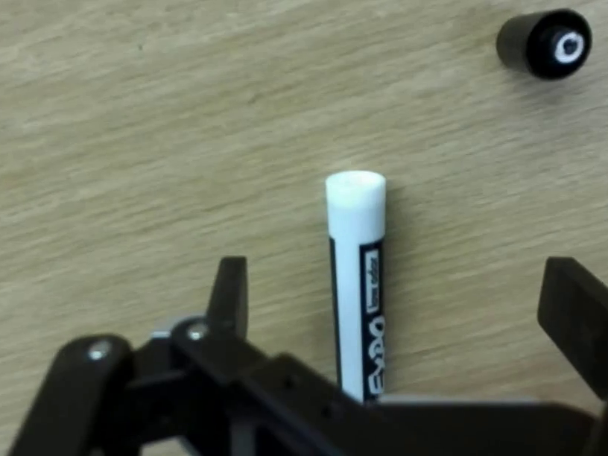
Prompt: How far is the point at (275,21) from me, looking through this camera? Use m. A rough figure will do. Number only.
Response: 0.16

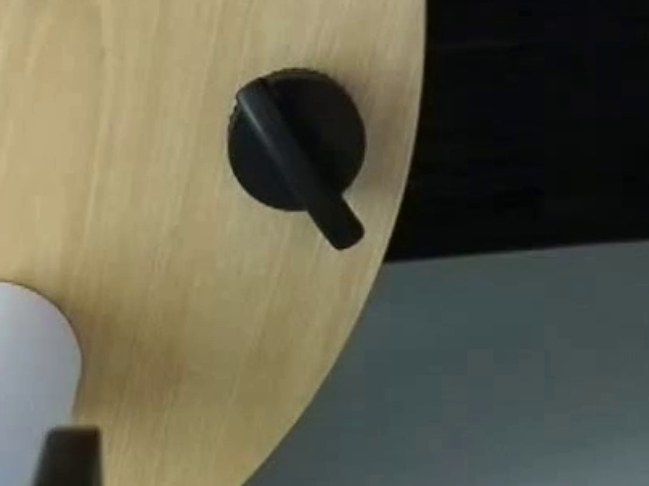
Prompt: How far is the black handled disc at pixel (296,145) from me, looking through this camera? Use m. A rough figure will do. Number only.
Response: 0.56

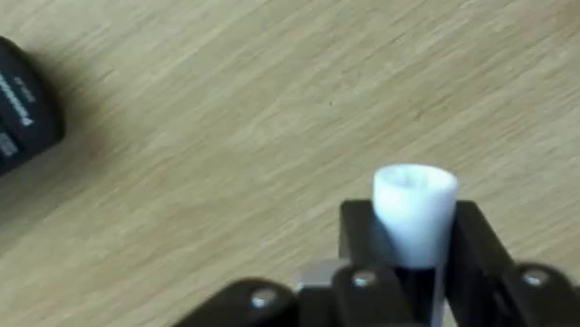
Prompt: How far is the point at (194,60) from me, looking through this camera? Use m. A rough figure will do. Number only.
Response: 0.29

